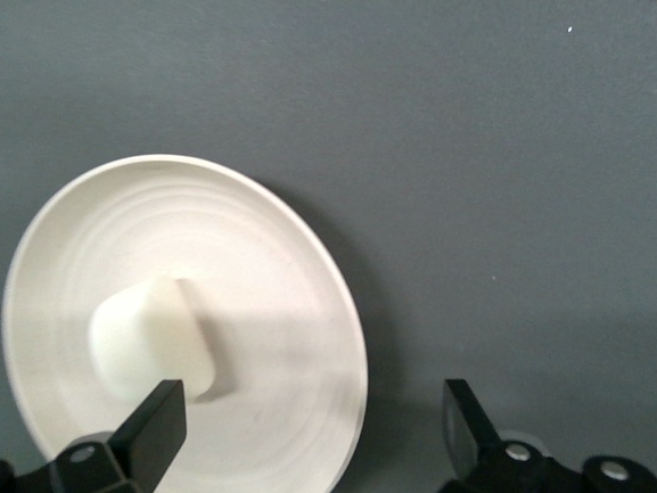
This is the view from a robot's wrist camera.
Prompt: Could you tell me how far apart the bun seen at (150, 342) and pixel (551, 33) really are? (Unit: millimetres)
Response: 218

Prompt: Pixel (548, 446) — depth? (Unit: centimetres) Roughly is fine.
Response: 20

